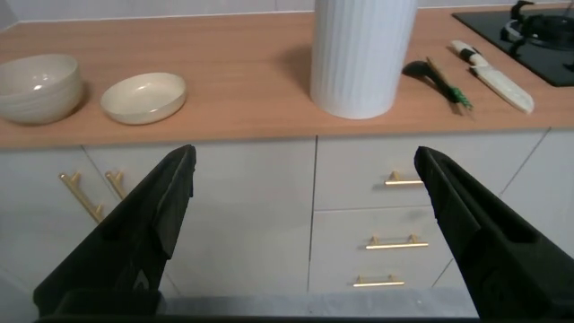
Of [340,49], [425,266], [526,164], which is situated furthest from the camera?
[425,266]

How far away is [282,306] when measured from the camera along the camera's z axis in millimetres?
935

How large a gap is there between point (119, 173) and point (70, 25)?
19.54 inches

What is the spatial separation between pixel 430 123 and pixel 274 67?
28.4 cm

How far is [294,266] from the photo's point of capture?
755 mm

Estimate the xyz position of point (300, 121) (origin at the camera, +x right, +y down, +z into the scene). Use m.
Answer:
(0.021, -0.058, 0.428)

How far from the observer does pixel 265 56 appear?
58.0 cm

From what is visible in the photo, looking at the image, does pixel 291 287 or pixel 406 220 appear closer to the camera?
pixel 406 220

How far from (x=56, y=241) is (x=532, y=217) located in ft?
3.42

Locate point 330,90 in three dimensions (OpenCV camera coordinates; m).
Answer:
(0.063, -0.102, 0.418)

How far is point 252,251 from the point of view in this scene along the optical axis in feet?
2.28

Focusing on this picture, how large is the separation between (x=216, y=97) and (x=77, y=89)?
20.6 centimetres

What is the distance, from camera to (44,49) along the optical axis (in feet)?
2.03

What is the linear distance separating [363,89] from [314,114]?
8.1 cm

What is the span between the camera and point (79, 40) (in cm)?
65.0

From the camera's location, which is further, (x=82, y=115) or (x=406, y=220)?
(x=406, y=220)

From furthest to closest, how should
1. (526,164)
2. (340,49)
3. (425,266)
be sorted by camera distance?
(425,266)
(526,164)
(340,49)

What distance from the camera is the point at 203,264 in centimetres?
74.5

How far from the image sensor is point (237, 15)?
2.467 feet

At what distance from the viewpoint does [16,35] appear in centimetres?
68.1

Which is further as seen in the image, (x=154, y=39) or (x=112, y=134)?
(x=154, y=39)

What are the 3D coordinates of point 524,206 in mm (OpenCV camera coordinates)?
(492, 93, 606)

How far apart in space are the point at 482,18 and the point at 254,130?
68.1 cm
